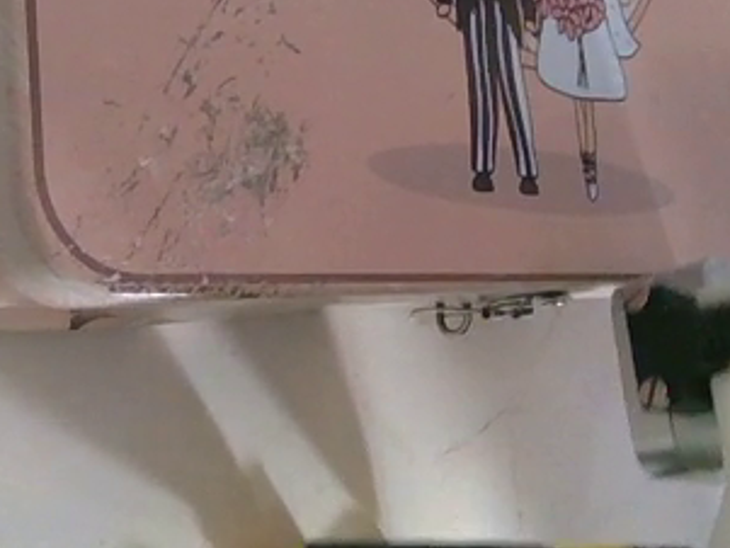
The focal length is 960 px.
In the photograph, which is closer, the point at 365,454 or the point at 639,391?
the point at 639,391

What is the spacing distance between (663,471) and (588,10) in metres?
0.100

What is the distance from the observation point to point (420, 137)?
173 mm

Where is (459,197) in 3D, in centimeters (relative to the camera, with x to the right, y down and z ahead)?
(1.7, -1.4, 18.0)

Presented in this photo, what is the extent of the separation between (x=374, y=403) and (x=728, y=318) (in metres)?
0.122

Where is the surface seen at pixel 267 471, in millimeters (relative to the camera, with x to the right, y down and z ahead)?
(-26, 52, 250)

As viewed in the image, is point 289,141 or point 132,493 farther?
point 132,493

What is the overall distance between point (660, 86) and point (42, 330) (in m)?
0.157

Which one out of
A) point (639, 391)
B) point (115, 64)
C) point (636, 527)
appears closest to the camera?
point (115, 64)

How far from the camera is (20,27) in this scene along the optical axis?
118mm

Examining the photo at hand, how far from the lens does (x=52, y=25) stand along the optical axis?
0.397ft

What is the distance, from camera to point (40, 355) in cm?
20.5

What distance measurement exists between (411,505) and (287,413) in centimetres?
5.7

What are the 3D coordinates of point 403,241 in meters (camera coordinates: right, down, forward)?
(0.006, -0.006, 0.167)

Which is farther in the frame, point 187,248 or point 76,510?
point 76,510

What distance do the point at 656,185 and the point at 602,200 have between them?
0.024 metres

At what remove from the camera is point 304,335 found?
26.5cm

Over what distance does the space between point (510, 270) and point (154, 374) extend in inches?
3.56

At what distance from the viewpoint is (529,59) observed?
0.201 metres

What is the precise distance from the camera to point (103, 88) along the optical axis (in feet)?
0.413

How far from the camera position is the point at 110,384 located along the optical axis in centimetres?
21.7

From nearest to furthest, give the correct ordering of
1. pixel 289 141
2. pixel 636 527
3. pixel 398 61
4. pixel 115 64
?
1. pixel 115 64
2. pixel 289 141
3. pixel 398 61
4. pixel 636 527

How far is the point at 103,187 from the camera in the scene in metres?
0.125
